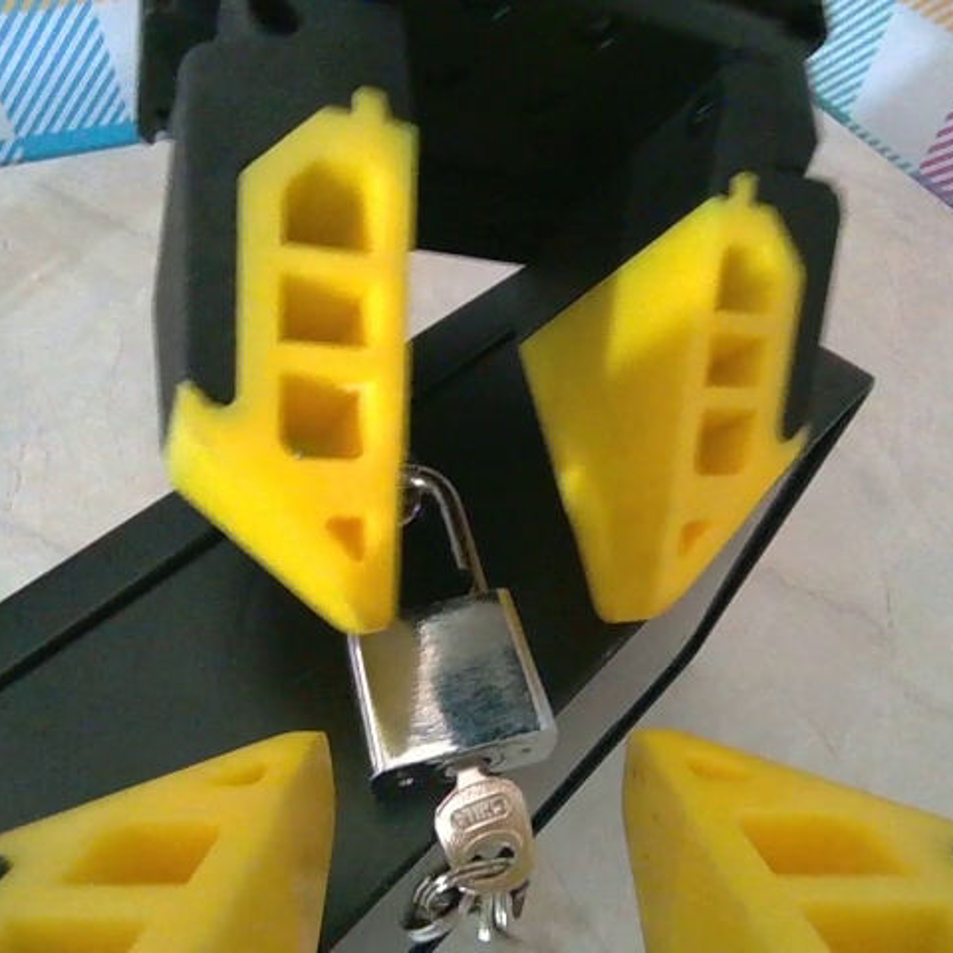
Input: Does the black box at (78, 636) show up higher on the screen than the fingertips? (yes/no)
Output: Yes.
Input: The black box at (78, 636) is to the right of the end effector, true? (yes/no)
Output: No
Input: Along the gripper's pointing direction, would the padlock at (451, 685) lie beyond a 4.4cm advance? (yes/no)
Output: No
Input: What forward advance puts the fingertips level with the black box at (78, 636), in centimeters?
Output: Roughly 4.4cm ahead of the tips.
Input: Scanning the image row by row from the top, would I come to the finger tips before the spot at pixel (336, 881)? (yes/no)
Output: Yes.
